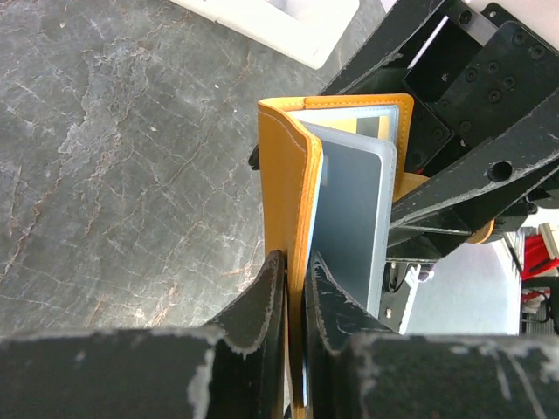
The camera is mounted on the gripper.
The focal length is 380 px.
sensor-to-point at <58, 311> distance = 0.203 m
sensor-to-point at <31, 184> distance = 0.203 m
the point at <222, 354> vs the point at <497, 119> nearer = the point at <222, 354>
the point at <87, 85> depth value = 0.232 m
